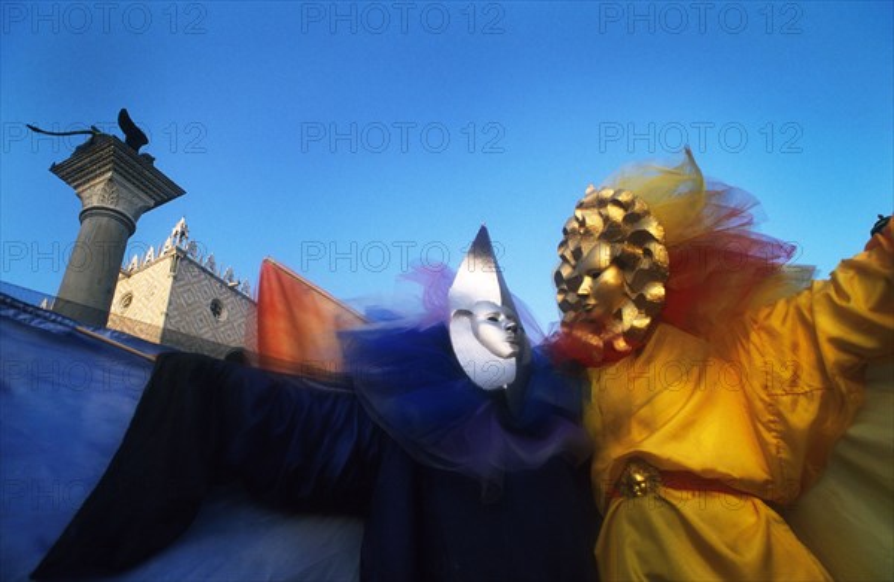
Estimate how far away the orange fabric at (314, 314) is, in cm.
163.5
